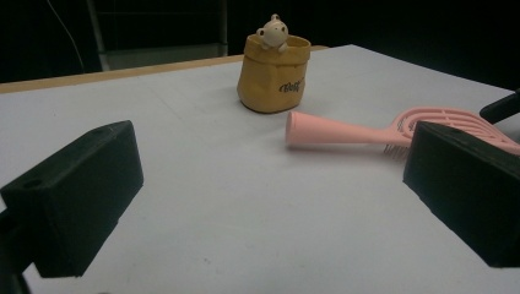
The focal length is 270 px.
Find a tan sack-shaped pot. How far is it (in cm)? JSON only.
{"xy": [271, 81], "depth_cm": 29.2}
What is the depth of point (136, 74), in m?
0.423
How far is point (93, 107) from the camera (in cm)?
29.5
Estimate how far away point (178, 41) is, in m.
1.615
